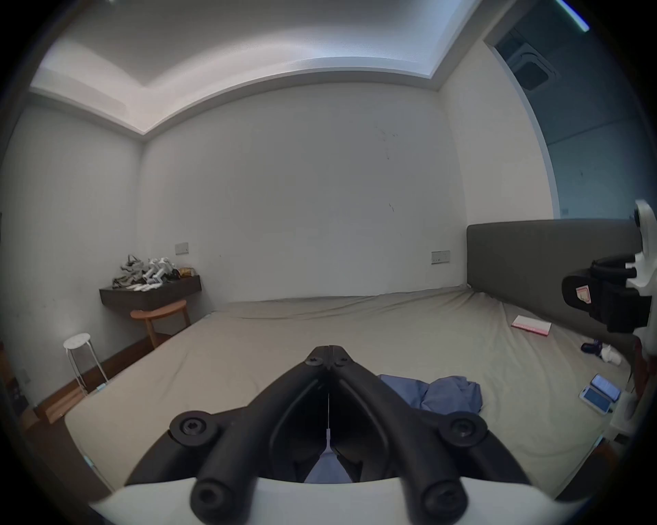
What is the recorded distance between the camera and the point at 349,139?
1.288 m

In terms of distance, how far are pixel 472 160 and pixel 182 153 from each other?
2.541m

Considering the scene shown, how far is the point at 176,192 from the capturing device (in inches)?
53.66

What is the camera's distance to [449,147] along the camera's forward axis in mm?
1258

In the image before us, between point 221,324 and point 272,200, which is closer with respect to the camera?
point 221,324

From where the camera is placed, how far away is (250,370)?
60.2 centimetres

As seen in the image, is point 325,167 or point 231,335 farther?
point 325,167

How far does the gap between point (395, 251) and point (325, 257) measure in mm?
513

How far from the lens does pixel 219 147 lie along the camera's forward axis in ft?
4.311

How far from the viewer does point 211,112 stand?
4.142 feet

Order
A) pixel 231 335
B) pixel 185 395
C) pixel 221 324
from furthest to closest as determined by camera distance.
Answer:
pixel 221 324 > pixel 231 335 > pixel 185 395

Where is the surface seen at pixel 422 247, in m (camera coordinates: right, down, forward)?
(0.715, -0.122, 1.365)

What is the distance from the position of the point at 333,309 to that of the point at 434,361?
71.0 cm

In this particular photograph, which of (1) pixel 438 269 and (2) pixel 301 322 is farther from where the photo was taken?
(1) pixel 438 269

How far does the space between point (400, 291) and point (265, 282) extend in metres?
1.032

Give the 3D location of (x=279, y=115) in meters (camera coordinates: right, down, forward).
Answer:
(-0.411, -1.231, 1.271)

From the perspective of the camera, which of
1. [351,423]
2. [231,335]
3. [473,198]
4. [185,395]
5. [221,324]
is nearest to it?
[351,423]

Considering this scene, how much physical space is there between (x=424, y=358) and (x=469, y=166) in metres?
1.477

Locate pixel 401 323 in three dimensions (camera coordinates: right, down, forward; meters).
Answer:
(0.366, 0.303, 0.898)

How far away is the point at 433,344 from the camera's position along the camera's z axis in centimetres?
67.3

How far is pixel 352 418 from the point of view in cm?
6.7

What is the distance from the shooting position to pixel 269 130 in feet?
4.236

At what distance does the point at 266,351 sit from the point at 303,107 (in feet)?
5.720
